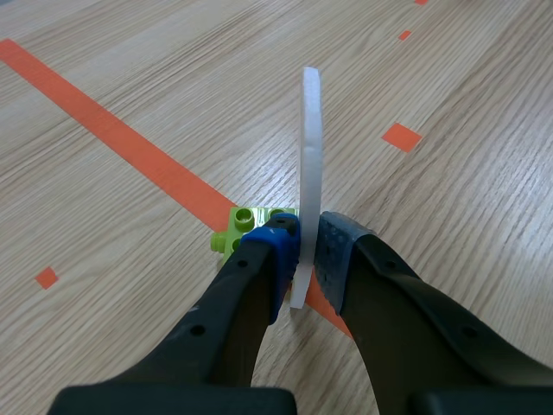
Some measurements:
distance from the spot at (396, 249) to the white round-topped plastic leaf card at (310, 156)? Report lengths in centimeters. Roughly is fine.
7 centimeters
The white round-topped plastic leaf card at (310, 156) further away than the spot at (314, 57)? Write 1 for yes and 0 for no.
0
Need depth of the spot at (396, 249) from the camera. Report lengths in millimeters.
172 millimeters
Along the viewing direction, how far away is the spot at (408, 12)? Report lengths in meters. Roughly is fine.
0.29 meters
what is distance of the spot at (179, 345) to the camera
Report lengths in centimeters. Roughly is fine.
8 centimeters
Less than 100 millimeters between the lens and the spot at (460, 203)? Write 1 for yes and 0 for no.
0
